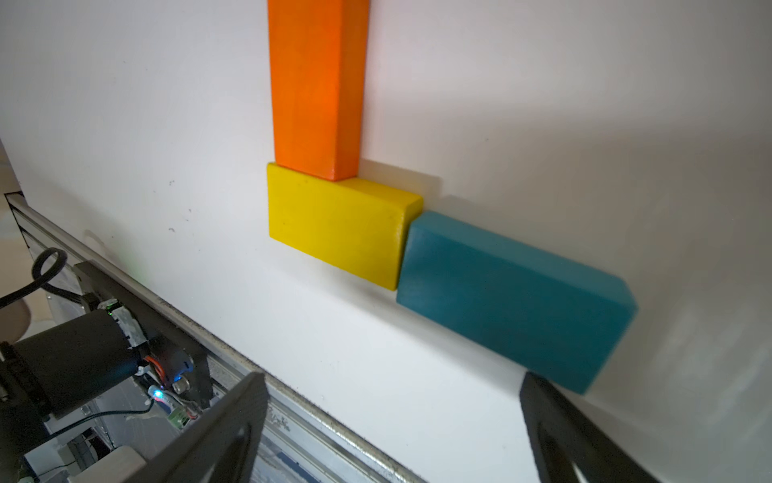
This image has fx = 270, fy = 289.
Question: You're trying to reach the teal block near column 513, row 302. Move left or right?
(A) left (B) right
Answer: B

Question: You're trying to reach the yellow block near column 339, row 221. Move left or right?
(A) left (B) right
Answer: A

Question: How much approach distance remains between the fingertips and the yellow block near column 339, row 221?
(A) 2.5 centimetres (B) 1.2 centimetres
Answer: A

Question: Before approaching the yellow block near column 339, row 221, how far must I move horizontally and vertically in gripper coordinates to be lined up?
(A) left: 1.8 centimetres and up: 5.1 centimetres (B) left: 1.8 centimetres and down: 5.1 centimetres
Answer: A

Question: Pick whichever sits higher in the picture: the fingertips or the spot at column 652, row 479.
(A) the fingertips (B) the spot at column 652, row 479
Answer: A

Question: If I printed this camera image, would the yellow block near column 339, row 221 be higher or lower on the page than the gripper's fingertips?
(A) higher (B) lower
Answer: A

